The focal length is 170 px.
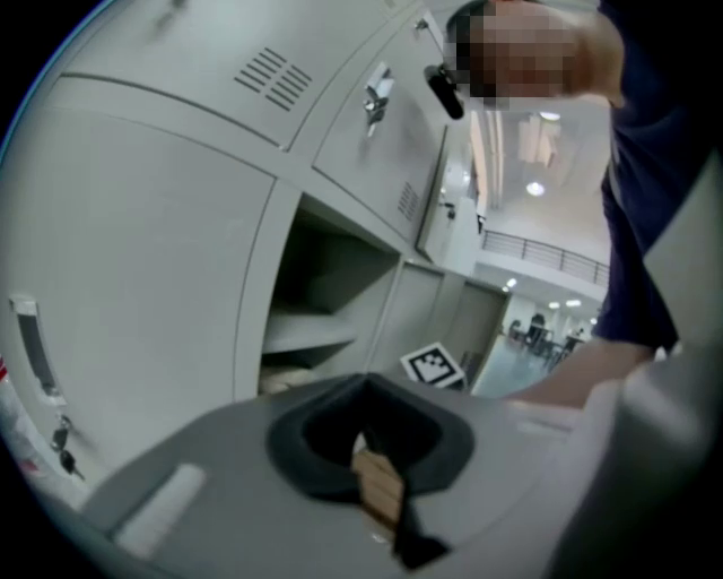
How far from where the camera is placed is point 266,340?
0.775 ft

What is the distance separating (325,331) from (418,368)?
21.1 centimetres

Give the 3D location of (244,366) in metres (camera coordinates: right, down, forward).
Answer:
(-0.133, 0.088, 0.161)

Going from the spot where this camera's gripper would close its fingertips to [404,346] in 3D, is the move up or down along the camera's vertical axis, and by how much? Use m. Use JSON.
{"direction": "down", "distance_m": 0.073}

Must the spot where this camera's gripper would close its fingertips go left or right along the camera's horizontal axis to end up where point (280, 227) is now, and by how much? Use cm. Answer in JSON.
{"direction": "left", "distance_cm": 8.9}

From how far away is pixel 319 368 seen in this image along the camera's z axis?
19.22 inches

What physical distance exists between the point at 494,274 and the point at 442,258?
20.066 feet

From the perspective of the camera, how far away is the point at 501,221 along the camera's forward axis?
4.626 m

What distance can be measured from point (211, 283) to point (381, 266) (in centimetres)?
33.1

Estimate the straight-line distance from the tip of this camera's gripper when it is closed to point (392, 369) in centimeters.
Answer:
29.4

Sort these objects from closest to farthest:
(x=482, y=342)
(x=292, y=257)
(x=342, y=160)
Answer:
(x=342, y=160) < (x=482, y=342) < (x=292, y=257)

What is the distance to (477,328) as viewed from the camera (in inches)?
12.72

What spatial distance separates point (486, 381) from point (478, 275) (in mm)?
3573

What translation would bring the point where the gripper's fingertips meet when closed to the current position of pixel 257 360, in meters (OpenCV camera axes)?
(-0.130, 0.029, 0.062)

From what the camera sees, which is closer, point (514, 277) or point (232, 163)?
point (232, 163)

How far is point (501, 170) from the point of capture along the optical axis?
3.294 metres

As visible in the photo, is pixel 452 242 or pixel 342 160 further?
pixel 452 242

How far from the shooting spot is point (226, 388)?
0.147 m

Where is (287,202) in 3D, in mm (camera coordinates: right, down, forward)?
(-75, -86, 152)

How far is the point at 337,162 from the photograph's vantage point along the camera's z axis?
17.6 centimetres

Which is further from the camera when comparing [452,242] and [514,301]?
[514,301]

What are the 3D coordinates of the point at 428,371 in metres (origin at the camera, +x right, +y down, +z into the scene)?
(0.085, 0.105, 0.198)

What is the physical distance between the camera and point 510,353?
10.075 ft

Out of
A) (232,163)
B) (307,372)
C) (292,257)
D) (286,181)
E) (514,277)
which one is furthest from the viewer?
(514,277)

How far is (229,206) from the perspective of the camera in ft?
0.374

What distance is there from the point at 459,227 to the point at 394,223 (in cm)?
44.9

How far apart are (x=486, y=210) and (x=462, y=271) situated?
6204mm
